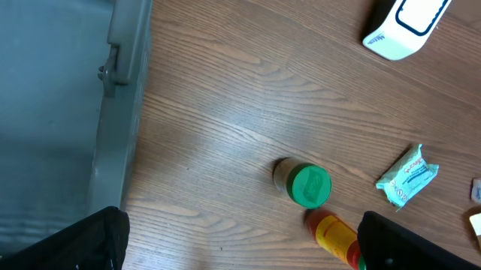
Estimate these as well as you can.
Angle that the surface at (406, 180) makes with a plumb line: 87°
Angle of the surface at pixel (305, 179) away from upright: 89°
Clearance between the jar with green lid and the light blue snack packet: 16 cm
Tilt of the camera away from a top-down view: 12°
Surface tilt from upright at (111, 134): 83°
